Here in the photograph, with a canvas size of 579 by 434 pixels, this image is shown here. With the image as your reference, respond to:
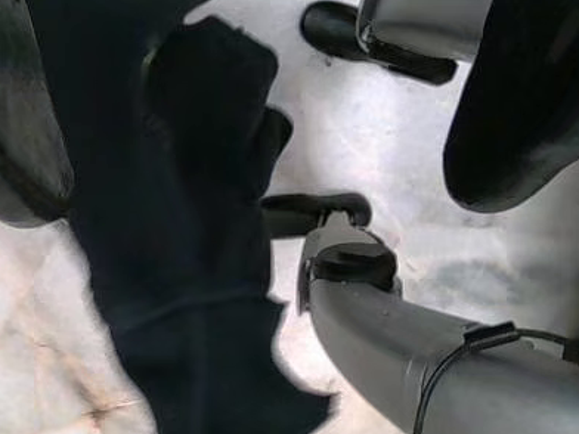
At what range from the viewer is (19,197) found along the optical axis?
0.08 m

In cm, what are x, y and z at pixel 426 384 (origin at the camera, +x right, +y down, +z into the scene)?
(8.3, 10.3, 36.9)

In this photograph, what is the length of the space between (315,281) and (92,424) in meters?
0.66

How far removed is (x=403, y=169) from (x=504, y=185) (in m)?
0.82

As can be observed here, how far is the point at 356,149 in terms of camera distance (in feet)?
2.88

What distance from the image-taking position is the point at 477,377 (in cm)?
34.7

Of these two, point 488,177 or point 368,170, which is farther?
point 368,170

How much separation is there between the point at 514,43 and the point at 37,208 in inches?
2.75

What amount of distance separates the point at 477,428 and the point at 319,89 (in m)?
0.59

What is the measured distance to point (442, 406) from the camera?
1.179 ft

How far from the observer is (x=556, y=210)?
37.85 inches

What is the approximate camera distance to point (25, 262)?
0.86m

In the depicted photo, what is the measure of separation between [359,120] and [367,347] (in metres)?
0.50

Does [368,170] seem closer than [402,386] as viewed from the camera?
No

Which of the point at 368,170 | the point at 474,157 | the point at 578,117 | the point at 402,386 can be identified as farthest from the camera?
the point at 368,170

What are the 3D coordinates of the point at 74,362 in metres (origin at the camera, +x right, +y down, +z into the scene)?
(-0.348, 0.236, 0.917)

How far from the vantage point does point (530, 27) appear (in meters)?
0.08

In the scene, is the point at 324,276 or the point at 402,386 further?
the point at 324,276

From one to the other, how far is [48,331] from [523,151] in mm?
932

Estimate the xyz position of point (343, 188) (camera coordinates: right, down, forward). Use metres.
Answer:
(0.077, -0.042, 0.892)

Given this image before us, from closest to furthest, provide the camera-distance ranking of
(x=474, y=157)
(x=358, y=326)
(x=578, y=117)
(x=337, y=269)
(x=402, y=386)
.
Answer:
1. (x=578, y=117)
2. (x=474, y=157)
3. (x=402, y=386)
4. (x=358, y=326)
5. (x=337, y=269)

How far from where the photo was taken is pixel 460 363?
0.36 metres

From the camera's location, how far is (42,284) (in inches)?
34.51
